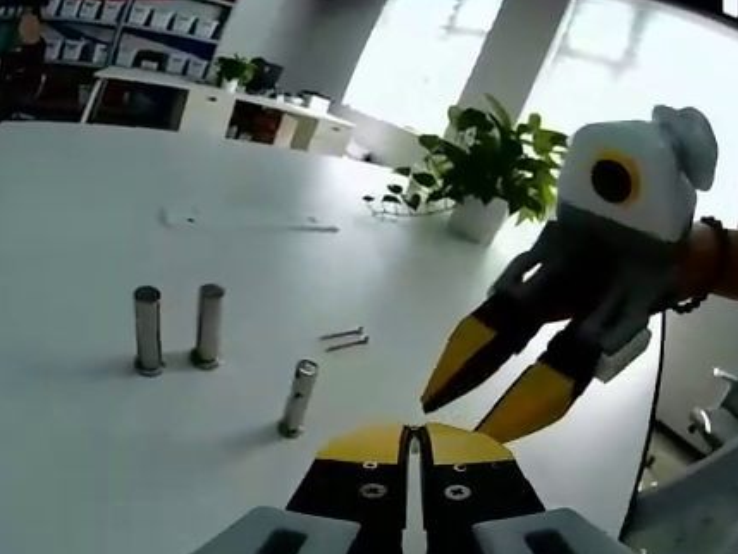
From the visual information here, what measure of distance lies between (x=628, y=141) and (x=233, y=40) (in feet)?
18.14

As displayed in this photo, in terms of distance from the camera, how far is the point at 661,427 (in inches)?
68.98

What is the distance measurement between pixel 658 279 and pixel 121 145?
2.915 ft

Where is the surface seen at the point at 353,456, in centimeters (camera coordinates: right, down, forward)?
(-0.5, 4.7, 8.7)

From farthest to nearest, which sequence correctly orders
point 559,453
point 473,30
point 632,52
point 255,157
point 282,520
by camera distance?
point 473,30 → point 632,52 → point 255,157 → point 559,453 → point 282,520

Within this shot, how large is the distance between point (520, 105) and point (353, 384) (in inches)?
113.14

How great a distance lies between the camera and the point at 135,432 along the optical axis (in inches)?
7.17

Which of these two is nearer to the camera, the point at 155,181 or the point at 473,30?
the point at 155,181

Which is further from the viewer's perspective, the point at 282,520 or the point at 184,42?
the point at 184,42

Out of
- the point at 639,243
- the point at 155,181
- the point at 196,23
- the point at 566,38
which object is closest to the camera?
the point at 639,243

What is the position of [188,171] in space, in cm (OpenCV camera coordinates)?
(-35.3, -19.8, 62.1)

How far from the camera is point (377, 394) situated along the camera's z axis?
302mm

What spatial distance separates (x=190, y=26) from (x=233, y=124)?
1.98 m

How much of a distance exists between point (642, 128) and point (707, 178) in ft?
0.14

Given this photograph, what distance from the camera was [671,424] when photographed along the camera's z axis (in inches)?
66.06

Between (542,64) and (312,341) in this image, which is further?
(542,64)

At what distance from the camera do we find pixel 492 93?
2644mm

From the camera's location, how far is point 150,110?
3.40 meters

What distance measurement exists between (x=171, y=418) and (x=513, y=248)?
3.206 feet

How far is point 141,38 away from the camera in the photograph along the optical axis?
127.76 inches

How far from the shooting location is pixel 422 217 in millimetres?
919

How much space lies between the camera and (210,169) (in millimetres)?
675

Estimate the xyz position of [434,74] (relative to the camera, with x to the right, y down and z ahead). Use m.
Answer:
(0.623, -2.045, 3.242)
